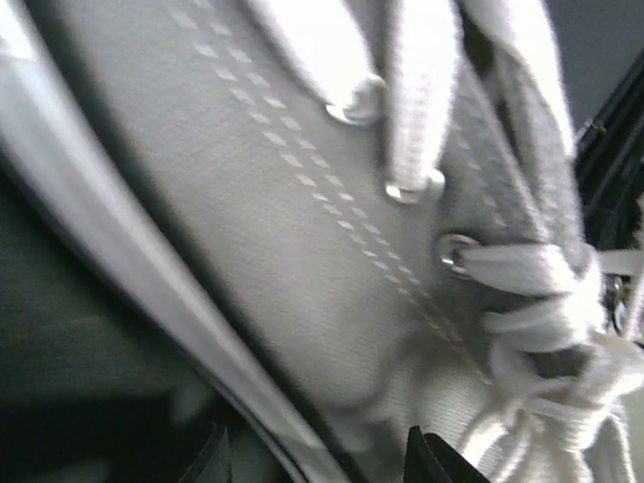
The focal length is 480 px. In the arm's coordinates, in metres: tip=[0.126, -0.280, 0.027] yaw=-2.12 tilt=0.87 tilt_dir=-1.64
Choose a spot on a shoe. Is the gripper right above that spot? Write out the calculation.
Shoe: pixel (376, 228)
Where the gripper would land: (312, 454)
Gap right in the picture ≈ -0.002 m
Gap up in the picture ≈ 0.046 m
Picture right, in the arm's axes = (cos(yaw), sin(yaw)) = (cos(-2.12), sin(-2.12)) = (-0.522, -0.853)
Picture up, in the arm's axes = (-sin(yaw), cos(yaw)) = (0.853, -0.522)
Move = gap right × picture right + gap up × picture up = -0.002 × (-0.522, -0.853) + 0.046 × (0.853, -0.522) = (0.040, -0.022) m
Goal = tip + move = (0.126, -0.280) + (0.040, -0.022) = (0.166, -0.302) m
Distance to move = √(0.040² + (-0.022)²) = 0.046 m
Lined up (within 0.02 m)? 0.046 ≥ 0.02, so no
